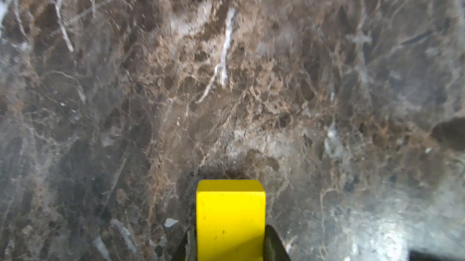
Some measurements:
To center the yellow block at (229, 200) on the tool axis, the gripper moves 1 mm to the right and 25 mm up.
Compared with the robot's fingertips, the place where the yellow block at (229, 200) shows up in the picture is higher.
